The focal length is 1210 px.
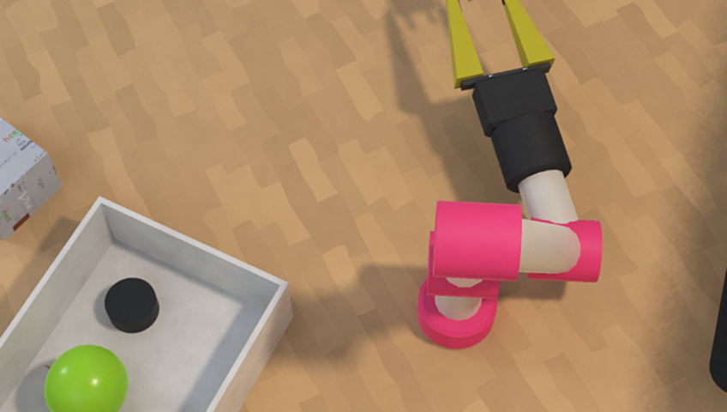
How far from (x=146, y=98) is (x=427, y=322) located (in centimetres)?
39.5

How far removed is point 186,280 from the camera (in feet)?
3.811

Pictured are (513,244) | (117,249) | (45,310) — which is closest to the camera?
(513,244)

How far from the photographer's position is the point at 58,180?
47.36 inches

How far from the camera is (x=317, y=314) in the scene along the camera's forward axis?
1.147 metres

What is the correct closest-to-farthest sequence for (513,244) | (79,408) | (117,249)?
(513,244), (79,408), (117,249)

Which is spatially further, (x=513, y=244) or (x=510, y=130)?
(x=510, y=130)

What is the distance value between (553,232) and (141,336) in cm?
40.1

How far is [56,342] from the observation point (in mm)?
1131

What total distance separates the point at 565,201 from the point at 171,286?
1.251ft

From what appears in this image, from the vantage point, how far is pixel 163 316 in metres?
1.143

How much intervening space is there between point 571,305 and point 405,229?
17.7 centimetres

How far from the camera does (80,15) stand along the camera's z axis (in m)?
1.322

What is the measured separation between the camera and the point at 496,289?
3.388 feet

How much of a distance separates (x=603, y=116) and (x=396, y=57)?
0.746ft

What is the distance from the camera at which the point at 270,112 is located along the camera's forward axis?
4.132 ft

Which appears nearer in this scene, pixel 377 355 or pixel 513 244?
pixel 513 244

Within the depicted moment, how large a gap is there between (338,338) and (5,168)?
13.98 inches

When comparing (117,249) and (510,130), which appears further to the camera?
(117,249)

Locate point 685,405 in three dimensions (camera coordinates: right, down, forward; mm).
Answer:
(294, 182, 1102)

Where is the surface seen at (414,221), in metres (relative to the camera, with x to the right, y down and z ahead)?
(0.051, 0.015, 1.196)

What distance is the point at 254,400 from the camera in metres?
1.105

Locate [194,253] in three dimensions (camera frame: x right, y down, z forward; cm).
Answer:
(-15.6, 4.4, 111.6)
